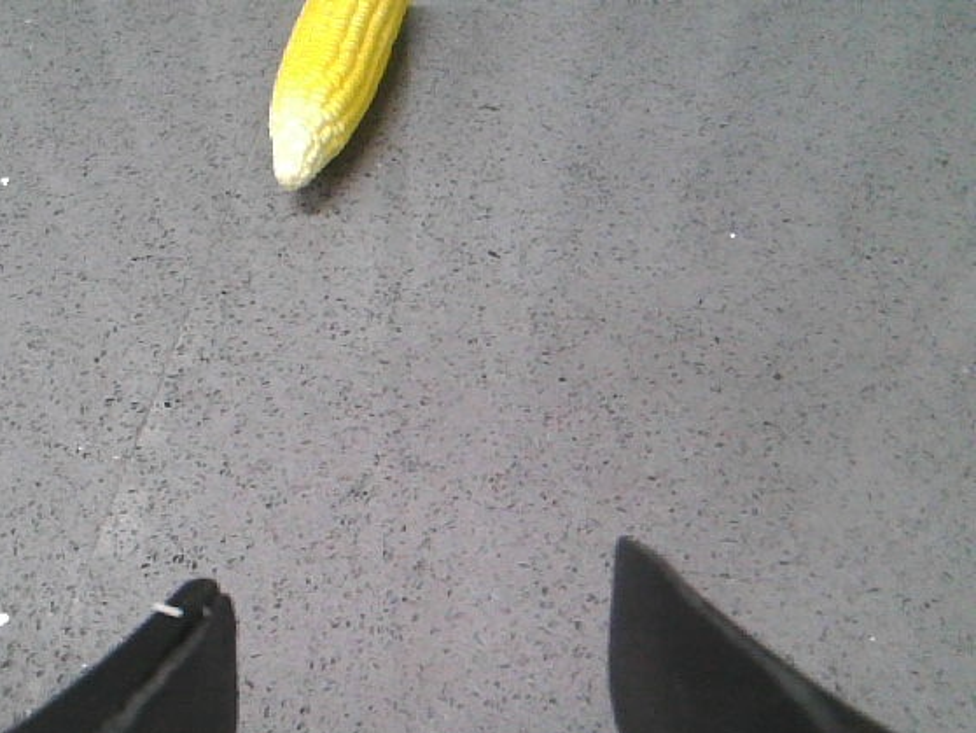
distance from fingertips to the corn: 13.7 inches
